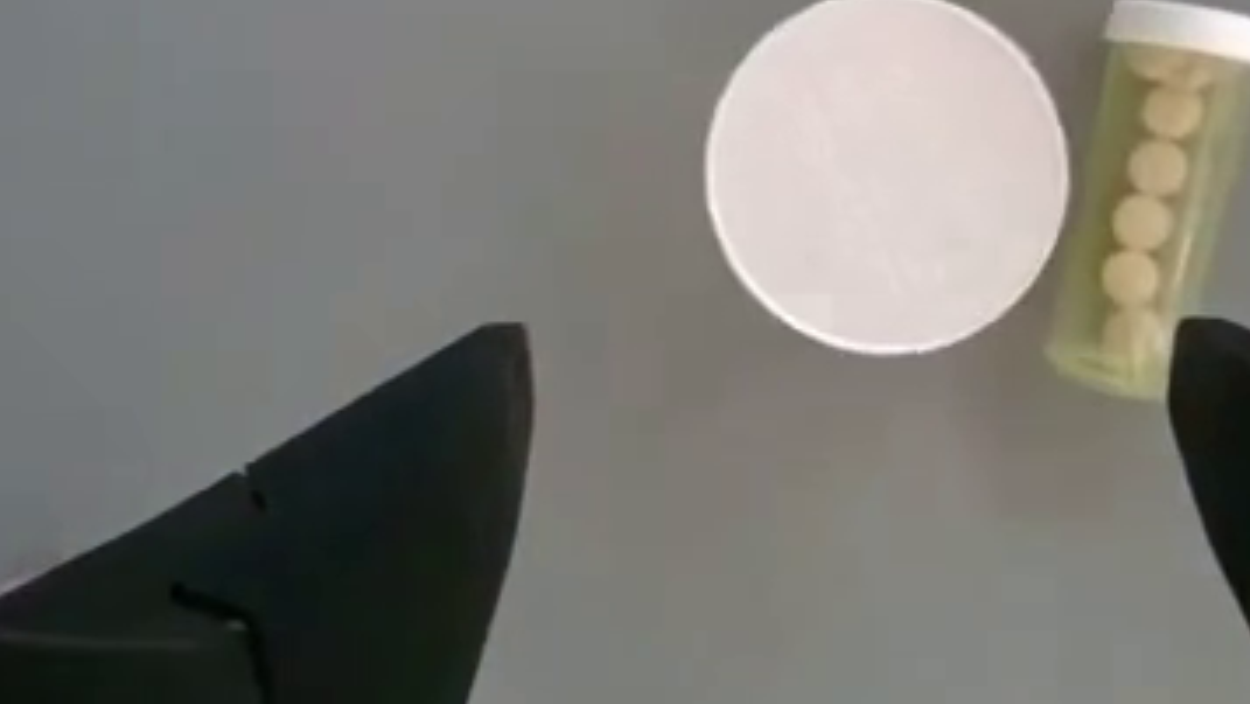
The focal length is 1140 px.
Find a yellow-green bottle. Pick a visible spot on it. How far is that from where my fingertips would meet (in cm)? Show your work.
Where the fingertips would meet: at (880, 389), depth ≈ 10.9 cm
Yellow-green bottle: at (1167, 197), depth ≈ 19.0 cm
Ahead = object depth - fingertip depth = 19.0 - 10.9 = 8.1 cm
Right of the fingertips ≈ 5.6 cm
Down from the fingertips ≈ -1.8 cm
Distance = sqrt(ahead^2 + right^2 + down^2) = sqrt(8.1^2 + 5.6^2 + (-1.8)^2) = 10.0 cm
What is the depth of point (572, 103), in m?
0.21
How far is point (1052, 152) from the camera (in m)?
0.13
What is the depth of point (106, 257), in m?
0.23
